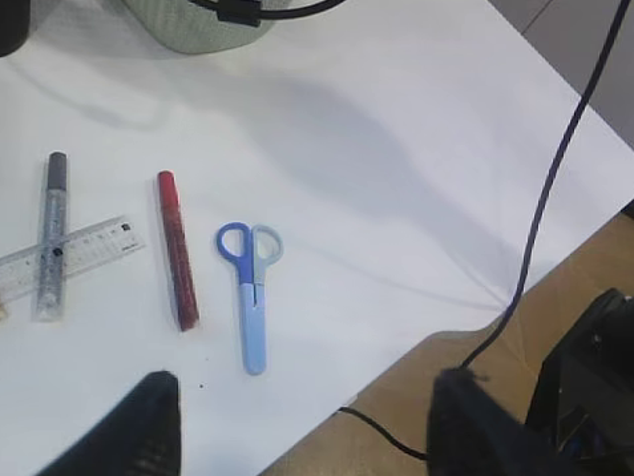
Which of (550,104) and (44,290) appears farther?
(550,104)

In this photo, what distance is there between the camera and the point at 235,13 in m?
0.485

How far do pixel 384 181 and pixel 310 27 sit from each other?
200mm

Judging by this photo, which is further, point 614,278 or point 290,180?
point 614,278

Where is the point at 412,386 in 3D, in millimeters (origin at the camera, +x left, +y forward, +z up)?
(-212, 1460, -329)

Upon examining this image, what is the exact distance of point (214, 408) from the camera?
0.428 metres

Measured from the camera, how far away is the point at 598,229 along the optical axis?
709mm

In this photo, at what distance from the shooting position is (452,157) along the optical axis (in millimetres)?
669

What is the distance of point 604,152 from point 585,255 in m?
1.228

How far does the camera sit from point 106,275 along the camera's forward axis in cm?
44.6

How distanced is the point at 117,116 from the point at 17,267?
0.534 ft

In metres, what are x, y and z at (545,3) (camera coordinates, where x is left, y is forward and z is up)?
(-0.479, 1.407, 0.493)

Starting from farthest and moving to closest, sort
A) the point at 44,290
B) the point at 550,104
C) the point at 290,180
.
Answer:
the point at 550,104
the point at 290,180
the point at 44,290

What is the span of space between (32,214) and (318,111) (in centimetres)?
28.6

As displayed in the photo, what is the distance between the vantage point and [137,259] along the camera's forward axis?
463 mm

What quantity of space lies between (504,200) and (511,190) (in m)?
0.020

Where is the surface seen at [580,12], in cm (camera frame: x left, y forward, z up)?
(-53.4, 136.6, 45.8)

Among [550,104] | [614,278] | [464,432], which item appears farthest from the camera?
[614,278]

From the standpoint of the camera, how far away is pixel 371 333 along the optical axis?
0.512 meters

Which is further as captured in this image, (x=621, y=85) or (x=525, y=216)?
(x=621, y=85)

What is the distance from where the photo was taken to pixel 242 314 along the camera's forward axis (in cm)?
47.0

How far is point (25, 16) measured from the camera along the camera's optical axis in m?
0.507

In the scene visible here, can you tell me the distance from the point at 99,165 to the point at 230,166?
10.7 cm
